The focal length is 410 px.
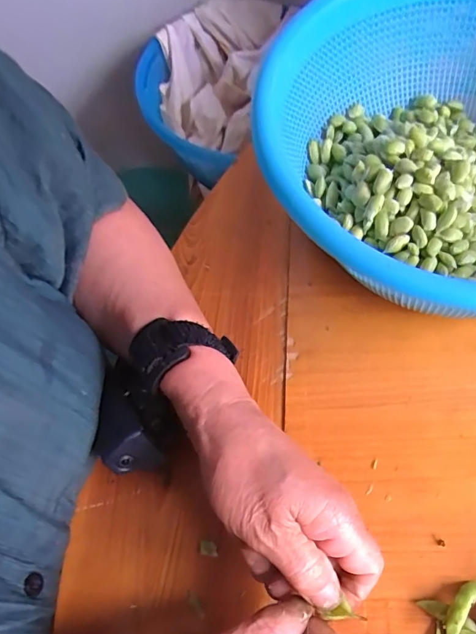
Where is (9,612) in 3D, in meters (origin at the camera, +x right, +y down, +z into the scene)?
(-0.111, 0.147, 0.199)

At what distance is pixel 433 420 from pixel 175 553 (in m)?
0.197

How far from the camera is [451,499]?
0.228 meters

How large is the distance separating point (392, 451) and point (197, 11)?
3.197ft

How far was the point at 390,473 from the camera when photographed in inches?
9.69

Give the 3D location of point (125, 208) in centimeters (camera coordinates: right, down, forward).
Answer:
(-6.2, -5.7, 32.0)

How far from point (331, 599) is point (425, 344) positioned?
0.193 metres

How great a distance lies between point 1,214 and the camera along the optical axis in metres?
0.247

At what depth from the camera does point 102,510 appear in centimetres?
27.8

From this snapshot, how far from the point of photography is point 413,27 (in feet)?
1.251

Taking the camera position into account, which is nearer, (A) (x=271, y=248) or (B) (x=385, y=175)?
(B) (x=385, y=175)

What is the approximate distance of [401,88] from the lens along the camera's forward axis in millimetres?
400

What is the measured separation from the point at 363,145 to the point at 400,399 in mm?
189

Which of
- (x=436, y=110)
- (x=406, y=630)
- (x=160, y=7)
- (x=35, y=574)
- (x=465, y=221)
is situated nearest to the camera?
(x=406, y=630)

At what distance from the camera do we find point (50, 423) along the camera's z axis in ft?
0.784

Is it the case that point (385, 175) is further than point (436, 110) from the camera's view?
No

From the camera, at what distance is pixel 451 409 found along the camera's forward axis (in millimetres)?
261

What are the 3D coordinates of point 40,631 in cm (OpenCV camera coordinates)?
(-10.8, 17.4, 21.6)

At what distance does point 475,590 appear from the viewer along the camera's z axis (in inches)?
7.36

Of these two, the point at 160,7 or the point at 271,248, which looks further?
the point at 160,7

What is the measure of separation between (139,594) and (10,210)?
0.715ft

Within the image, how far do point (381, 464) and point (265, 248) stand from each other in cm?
20.7

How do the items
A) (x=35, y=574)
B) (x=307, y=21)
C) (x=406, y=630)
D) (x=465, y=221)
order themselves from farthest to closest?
(x=307, y=21), (x=465, y=221), (x=35, y=574), (x=406, y=630)
